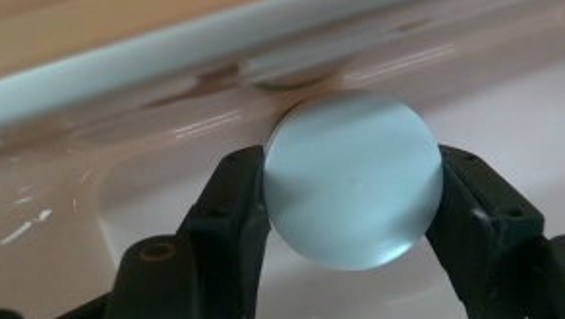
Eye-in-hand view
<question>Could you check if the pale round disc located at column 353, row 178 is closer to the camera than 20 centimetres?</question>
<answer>Yes.</answer>
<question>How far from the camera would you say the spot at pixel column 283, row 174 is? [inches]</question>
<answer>About 3.6 inches.</answer>
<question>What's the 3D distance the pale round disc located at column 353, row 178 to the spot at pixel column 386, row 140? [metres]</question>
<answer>About 0.011 metres.</answer>
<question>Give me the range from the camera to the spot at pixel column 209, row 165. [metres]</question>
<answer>About 0.155 metres.</answer>
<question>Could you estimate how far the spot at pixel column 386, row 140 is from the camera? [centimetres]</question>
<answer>About 8.9 centimetres.</answer>
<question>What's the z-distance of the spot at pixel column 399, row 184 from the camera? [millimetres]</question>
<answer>About 90 millimetres.</answer>
